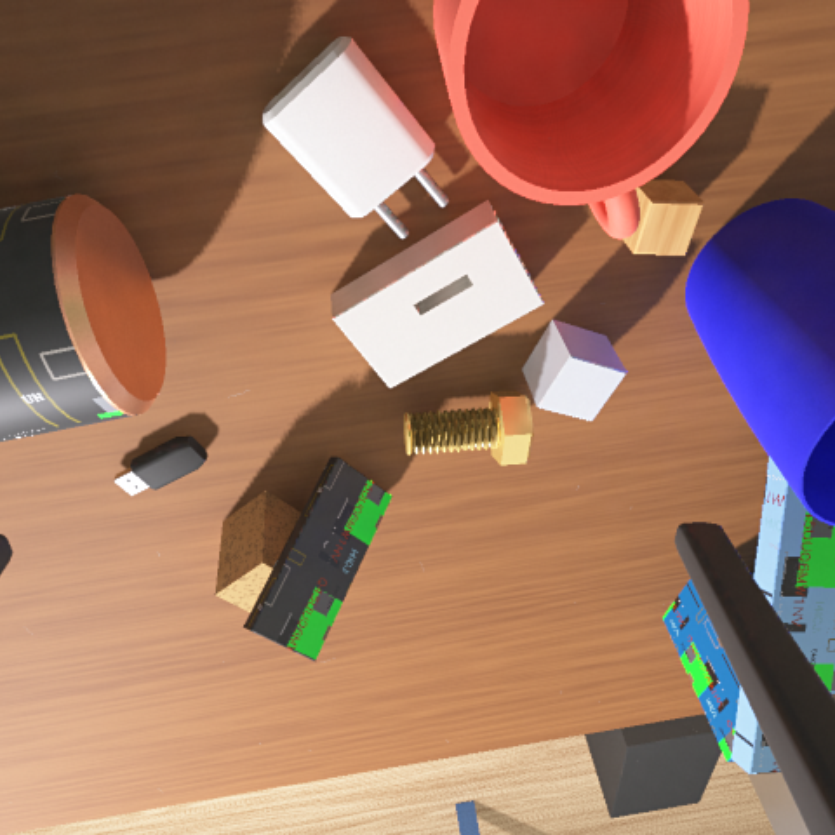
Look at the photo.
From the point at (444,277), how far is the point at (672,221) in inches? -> 3.4
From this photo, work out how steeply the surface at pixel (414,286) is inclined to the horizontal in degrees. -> 0
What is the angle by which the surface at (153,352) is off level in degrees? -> 90
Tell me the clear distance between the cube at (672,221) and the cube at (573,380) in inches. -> 1.8
